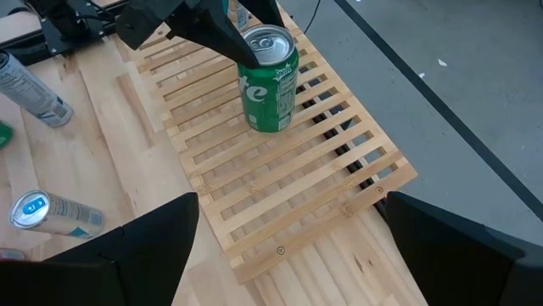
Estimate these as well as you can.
If a caption for this image read 'the green aluminium soda can at (266, 82) is on the left, the slim can at (44, 212) is on the right', would the caption contain an error?
Answer:
yes
If I slice the image with a vertical cut through the gripper, which piece, left or right, would contain the slim can at (44, 212)?
Answer:
left
